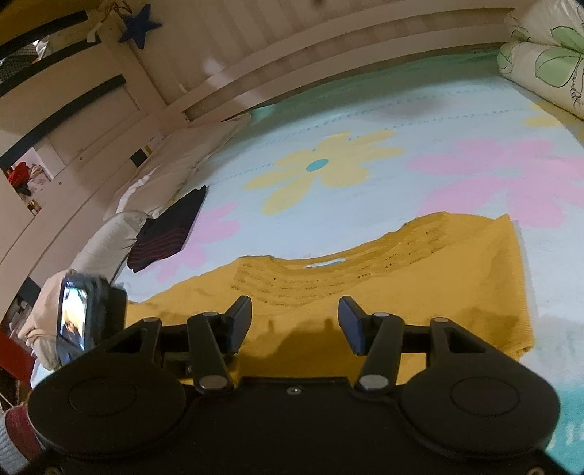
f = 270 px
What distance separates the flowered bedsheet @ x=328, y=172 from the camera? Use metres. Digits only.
0.492

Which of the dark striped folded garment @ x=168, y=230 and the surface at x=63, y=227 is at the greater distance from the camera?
surface at x=63, y=227

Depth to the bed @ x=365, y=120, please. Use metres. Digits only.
0.589

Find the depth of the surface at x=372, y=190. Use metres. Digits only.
0.396

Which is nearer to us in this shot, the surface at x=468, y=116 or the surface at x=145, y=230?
surface at x=468, y=116

